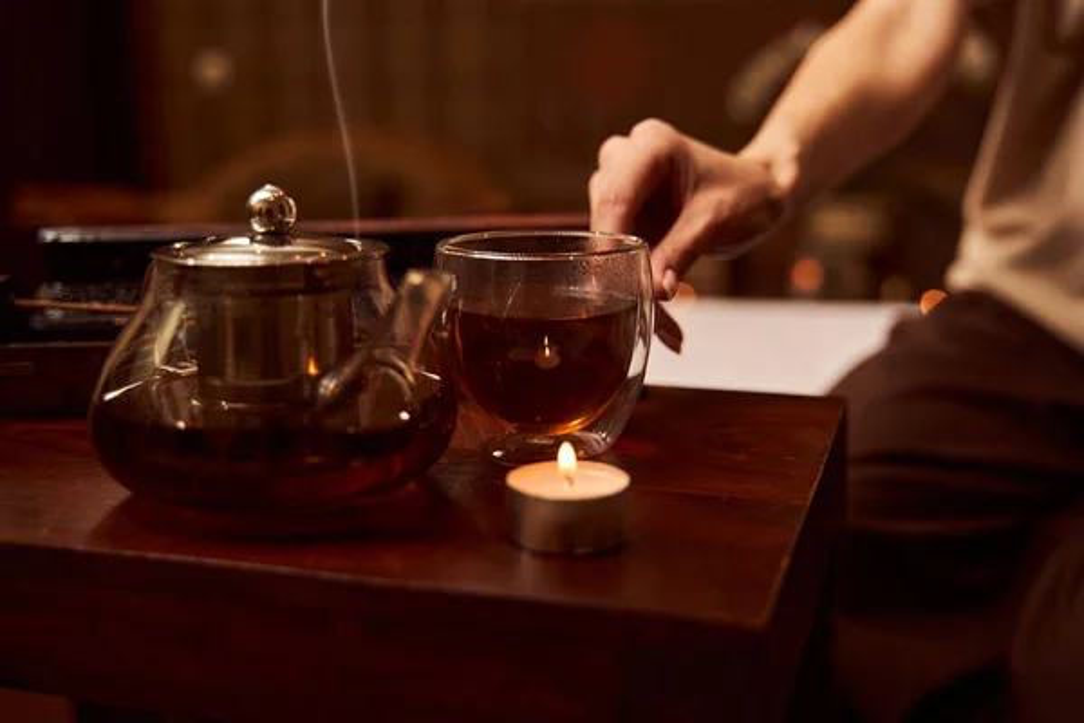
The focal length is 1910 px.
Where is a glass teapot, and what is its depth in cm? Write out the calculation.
Pixel: (275, 371)
Edge pixels: (91, 407), (441, 346)
Apparent size = √((441 − 91)² + (407 − 346)²) = 355 px
Real size ≈ 12.0 cm
Depth = focal length × real size / apparent size = 1910 × 12.0 / 355 = 64.6 cm
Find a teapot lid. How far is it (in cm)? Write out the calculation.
Pixel: (271, 253)
Edge pixels: (152, 253), (387, 250)
Apparent size = √((387 − 152)² + (253 − 250)²) = 235 px
Real size ≈ 7.9 cm
Depth = focal length × real size / apparent size = 1910 × 7.9 / 235 = 64.2 cm
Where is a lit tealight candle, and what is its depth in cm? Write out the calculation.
Pixel: (568, 505)
Edge pixels: (508, 499), (626, 507)
Apparent size = √((626 − 508)² + (507 − 499)²) = 118 px
Real size ≈ 3.9 cm
Depth = focal length × real size / apparent size = 1910 × 3.9 / 118 = 63.1 cm
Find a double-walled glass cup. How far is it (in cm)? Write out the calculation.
Pixel: (548, 338)
Edge pixels: (539, 460), (555, 232)
Apparent size = √((555 − 539)² + (460 − 232)²) = 229 px
Real size ≈ 8.5 cm
Depth = focal length × real size / apparent size = 1910 × 8.5 / 229 = 70.9 cm
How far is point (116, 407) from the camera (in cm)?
66.6
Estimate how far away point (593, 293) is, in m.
0.704
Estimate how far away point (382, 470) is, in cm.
65.2
